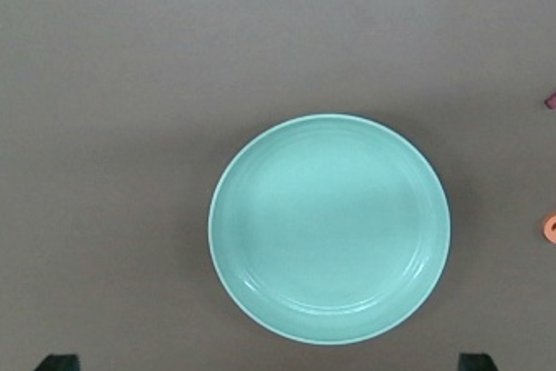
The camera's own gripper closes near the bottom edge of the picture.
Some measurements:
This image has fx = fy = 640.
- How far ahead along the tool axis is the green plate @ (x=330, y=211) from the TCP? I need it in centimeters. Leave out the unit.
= 37.7
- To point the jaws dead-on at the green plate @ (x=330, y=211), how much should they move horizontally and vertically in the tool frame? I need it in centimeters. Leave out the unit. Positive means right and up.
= [+2.6, -4.2]
